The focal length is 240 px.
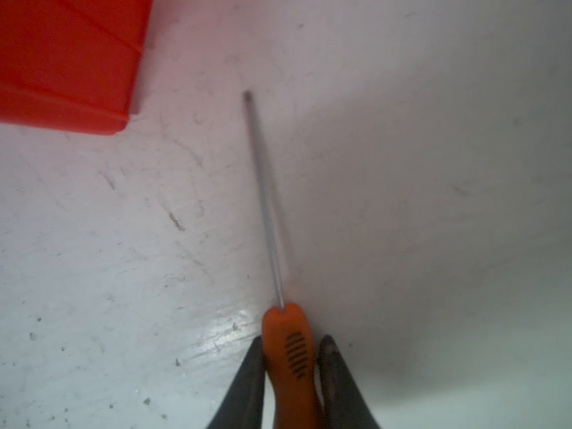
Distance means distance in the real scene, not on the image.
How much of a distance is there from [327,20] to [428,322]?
10.1cm

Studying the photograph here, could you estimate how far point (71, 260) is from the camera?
9.7cm

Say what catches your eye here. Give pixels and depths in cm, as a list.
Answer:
- screwdriver (288, 356): 7.8 cm

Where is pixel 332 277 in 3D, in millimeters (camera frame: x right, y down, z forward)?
(17, 21, 87)

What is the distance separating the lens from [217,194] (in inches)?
3.41

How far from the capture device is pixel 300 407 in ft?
0.248

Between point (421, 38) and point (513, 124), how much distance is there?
0.038 meters

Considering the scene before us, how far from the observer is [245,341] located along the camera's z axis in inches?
3.72

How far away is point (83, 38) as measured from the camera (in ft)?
0.220

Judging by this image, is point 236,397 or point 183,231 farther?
point 183,231

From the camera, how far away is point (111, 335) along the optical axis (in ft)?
0.330

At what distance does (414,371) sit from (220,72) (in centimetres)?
12.1

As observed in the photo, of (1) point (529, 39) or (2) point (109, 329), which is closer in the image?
(1) point (529, 39)

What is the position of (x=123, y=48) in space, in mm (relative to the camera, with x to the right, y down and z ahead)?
(-52, -50, 78)

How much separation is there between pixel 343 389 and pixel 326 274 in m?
0.032

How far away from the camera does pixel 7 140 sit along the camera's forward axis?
0.091 meters

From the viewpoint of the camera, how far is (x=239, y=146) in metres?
0.083
